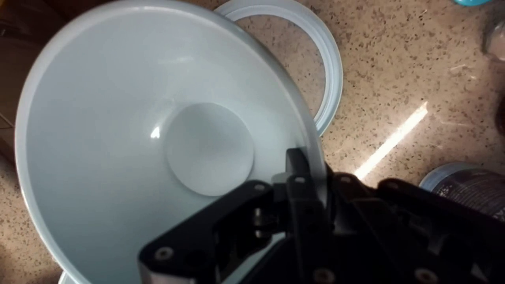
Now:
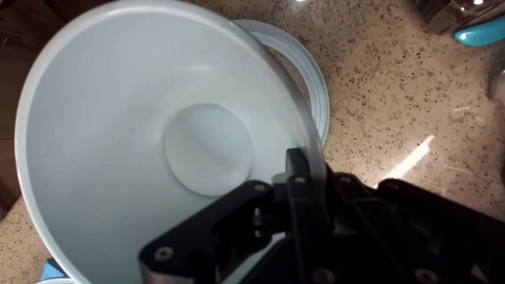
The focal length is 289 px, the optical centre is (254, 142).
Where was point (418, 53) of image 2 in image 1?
[420, 16]
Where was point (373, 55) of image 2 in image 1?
[380, 20]
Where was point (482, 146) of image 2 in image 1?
[478, 96]
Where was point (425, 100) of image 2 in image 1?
[427, 58]
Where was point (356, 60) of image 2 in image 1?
[364, 26]
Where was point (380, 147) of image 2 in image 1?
[388, 104]
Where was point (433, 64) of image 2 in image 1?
[434, 25]
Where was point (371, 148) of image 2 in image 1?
[381, 106]
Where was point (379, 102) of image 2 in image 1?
[386, 63]
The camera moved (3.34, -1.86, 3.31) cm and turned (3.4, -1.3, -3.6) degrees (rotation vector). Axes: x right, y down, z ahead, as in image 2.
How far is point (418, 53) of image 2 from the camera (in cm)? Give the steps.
Match in image 1: (420, 16)
Lens distortion: small
Corrected for the turn = (420, 16) rotated by (-3.4, 1.3, 3.6) degrees = (432, 45)
Parallax in x = 432 - 418 = 14 px
Pixels from centre = 432 - 254 = 178 px
Depth = (focal length * move right - pixels from centre * move ahead) / parallax = (289 * 3.34 - 178 * 3.31) / 14 = (965.26 - 589.18) / 14 = 376.08 / 14 = 26.9 cm
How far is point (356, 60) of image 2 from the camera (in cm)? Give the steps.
Match in image 1: (364, 26)
Lens distortion: small
Corrected for the turn = (364, 26) rotated by (-3.4, 1.3, 3.6) degrees = (376, 52)
Parallax in x = 376 - 356 = 20 px
Pixels from centre = 376 - 254 = 122 px
Depth = (focal length * move right - pixels from centre * move ahead) / parallax = (289 * 3.34 - 122 * 3.31) / 20 = (965.26 - 403.82) / 20 = 561.44 / 20 = 28.1 cm
